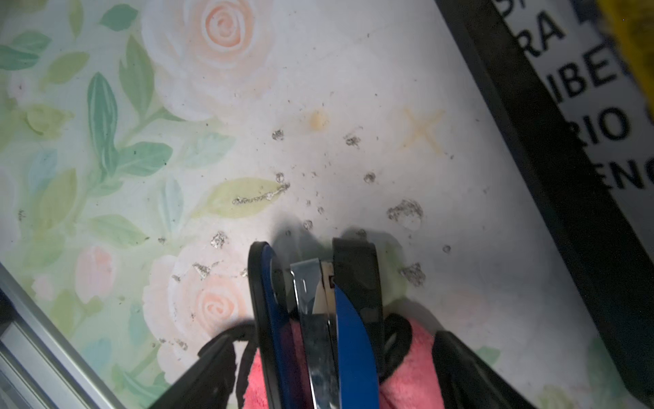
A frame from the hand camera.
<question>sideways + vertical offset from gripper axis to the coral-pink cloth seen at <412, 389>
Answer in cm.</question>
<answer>4.5 cm to the right, 5.1 cm down</answer>
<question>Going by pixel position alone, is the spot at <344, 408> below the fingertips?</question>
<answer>yes</answer>
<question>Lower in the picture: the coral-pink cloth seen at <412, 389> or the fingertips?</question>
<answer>the coral-pink cloth seen at <412, 389></answer>
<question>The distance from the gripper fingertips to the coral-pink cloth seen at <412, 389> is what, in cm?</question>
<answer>approx 6.8 cm</answer>
